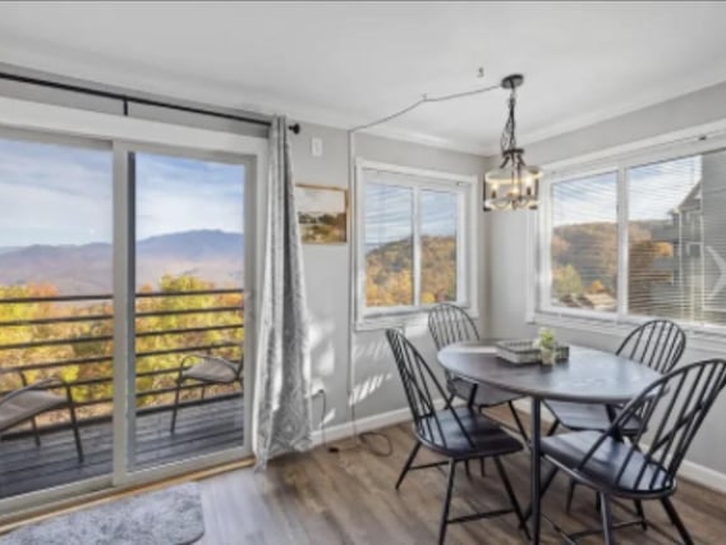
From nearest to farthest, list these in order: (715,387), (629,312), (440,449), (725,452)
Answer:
(715,387) < (440,449) < (725,452) < (629,312)

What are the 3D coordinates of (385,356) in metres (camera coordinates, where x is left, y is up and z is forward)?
(-0.19, -0.72, 3.46)

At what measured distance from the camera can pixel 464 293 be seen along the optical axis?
402cm

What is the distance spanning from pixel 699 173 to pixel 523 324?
5.64 ft

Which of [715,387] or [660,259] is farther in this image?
[660,259]

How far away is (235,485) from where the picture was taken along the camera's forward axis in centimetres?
249

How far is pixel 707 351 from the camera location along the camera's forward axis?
2.64m

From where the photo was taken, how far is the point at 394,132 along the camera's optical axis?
3.43m

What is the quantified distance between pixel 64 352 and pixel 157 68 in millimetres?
1781

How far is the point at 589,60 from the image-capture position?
2.38 meters

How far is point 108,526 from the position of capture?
2053mm

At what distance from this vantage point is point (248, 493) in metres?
2.41

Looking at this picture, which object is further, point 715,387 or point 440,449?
point 440,449

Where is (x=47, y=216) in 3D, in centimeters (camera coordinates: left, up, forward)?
(183, 32, 226)

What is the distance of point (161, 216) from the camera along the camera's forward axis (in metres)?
2.58

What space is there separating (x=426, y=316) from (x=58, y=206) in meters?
2.86

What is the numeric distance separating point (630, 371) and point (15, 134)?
3563 mm

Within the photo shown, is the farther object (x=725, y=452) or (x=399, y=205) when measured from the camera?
(x=399, y=205)

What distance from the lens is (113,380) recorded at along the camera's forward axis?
7.90ft

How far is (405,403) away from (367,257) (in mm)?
1338

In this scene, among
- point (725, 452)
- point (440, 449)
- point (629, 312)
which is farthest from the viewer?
point (629, 312)

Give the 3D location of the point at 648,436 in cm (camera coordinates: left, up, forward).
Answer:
(-203, -117, 296)

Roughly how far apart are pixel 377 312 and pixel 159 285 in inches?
67.9
